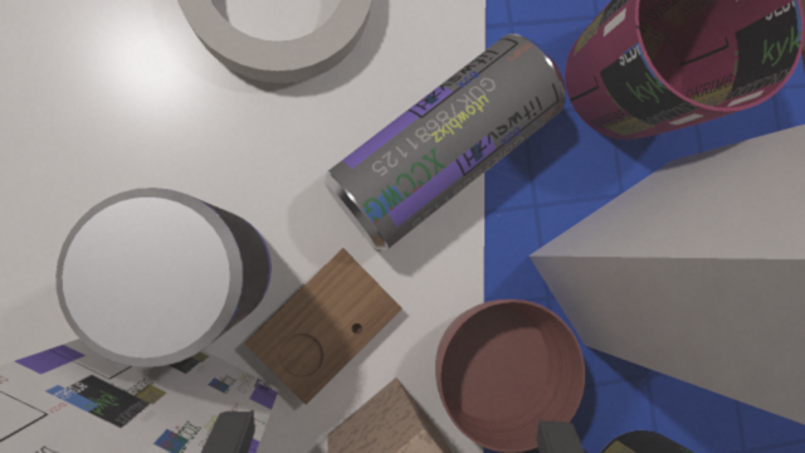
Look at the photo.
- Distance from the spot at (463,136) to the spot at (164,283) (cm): 16
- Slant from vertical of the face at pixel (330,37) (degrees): 90
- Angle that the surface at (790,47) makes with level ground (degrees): 90
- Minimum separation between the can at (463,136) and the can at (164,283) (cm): 4
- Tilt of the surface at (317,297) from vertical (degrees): 90
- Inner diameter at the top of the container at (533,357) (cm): 8
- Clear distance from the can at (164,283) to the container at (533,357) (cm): 10
